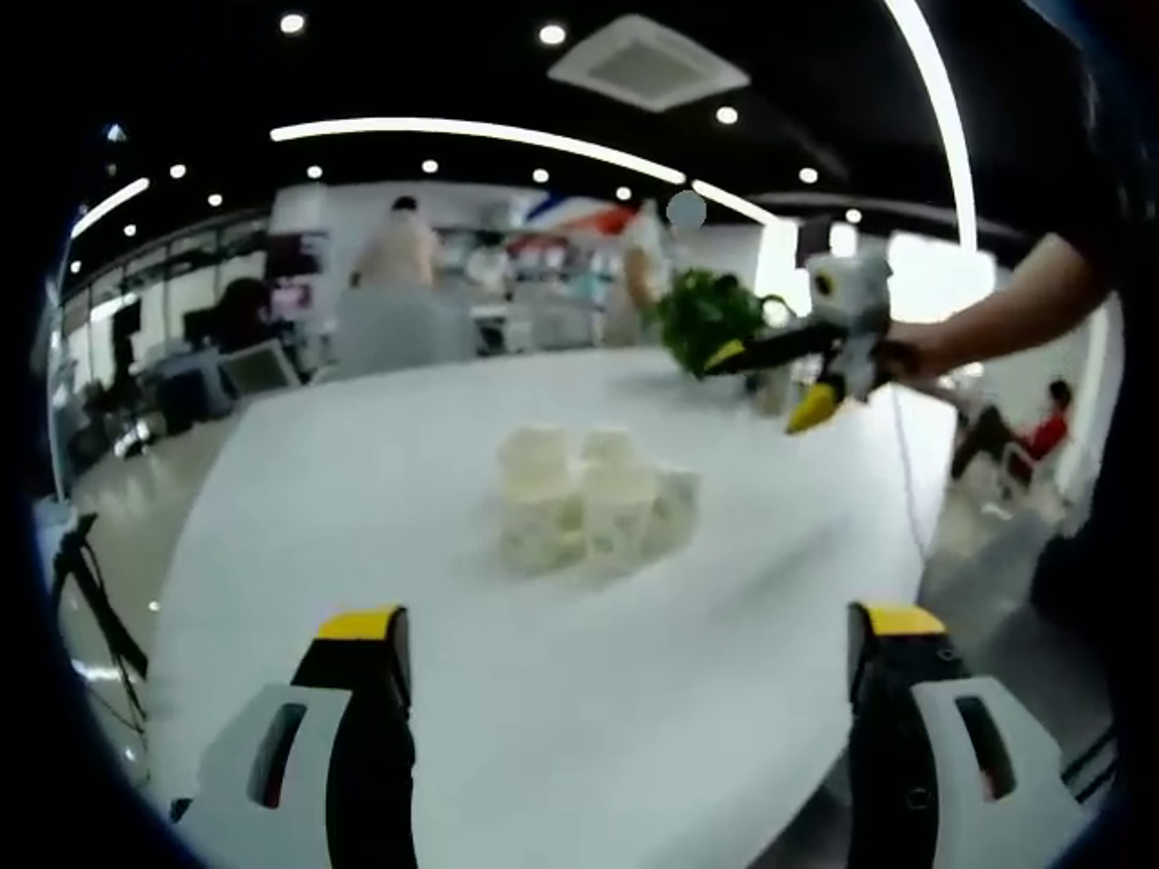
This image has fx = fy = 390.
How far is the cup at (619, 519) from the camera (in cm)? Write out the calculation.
Actual size ≈ 5.5 cm
Endpoints: (584, 519), (649, 519)
Size in pixels = 649 − 584 = 65 px
Distance from the camera = focal length × actual size ÷ size in pixels = 390 × 5.5 ÷ 65 = 33.0 cm
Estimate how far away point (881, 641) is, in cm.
7.2
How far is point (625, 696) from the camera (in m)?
0.224
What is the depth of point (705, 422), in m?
0.758
